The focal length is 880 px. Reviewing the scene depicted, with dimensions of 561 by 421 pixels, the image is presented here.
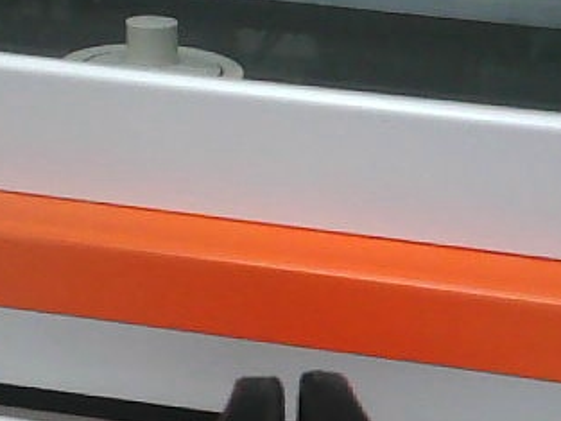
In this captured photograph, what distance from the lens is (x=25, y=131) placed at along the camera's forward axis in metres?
0.240

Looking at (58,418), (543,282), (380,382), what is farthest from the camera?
(58,418)

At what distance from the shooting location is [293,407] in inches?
9.37

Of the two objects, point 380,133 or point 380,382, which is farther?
point 380,382

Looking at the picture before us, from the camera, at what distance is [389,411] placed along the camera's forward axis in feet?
0.840

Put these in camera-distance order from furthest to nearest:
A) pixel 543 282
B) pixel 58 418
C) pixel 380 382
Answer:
pixel 58 418 > pixel 380 382 > pixel 543 282

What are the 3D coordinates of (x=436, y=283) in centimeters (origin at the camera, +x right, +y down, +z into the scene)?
(4.0, 1.9, 22.2)

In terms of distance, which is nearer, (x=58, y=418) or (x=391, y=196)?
(x=391, y=196)

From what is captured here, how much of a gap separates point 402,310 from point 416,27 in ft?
2.176

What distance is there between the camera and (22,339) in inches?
10.41

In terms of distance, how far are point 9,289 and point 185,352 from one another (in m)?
0.053

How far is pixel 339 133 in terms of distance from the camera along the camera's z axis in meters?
0.228

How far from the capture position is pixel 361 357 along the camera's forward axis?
0.819 ft

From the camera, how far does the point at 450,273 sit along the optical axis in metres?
0.227

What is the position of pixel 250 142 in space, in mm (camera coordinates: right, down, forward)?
(-8, -18, 233)

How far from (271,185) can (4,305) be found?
0.078 metres

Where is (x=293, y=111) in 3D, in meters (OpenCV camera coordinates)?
(0.003, -0.025, 0.227)

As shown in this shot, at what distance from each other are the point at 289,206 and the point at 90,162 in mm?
56

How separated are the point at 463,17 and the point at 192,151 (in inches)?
29.01

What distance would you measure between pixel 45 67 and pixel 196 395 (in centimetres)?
10.6

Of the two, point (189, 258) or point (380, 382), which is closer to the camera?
point (189, 258)

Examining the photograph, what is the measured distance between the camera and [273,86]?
0.740 feet

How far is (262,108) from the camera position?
0.228m
